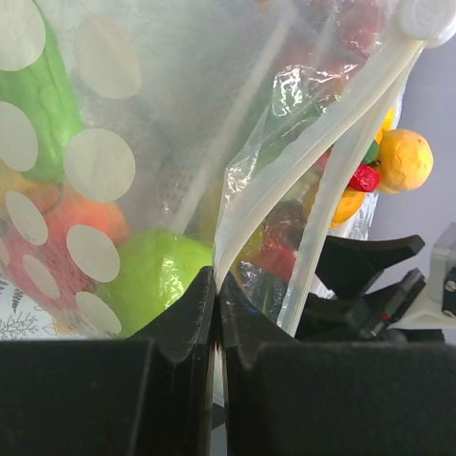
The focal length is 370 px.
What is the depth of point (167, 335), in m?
0.080
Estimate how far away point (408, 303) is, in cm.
28.3
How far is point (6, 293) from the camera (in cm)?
30.7
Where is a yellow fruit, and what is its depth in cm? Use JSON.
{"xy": [404, 161], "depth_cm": 41.1}
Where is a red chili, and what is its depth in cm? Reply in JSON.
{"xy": [366, 178], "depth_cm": 41.0}
